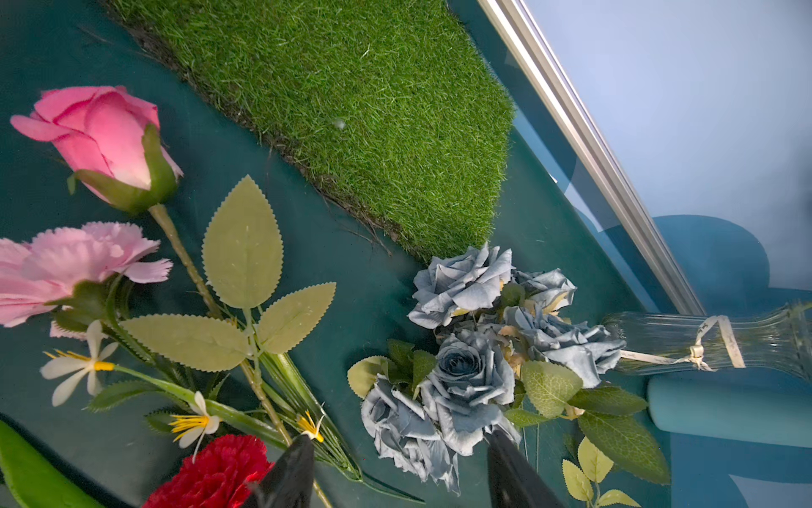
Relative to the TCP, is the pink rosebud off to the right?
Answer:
no
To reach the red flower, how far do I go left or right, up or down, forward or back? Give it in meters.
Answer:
left 0.094 m, down 0.061 m and forward 0.022 m
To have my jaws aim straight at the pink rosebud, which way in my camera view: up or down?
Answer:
up
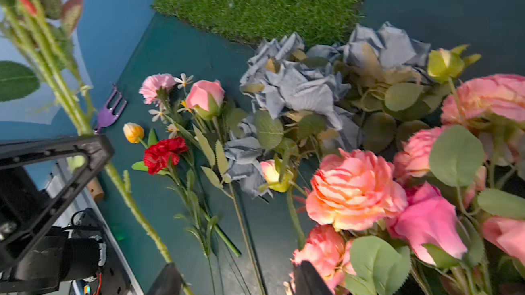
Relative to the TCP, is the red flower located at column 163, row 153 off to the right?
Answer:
no
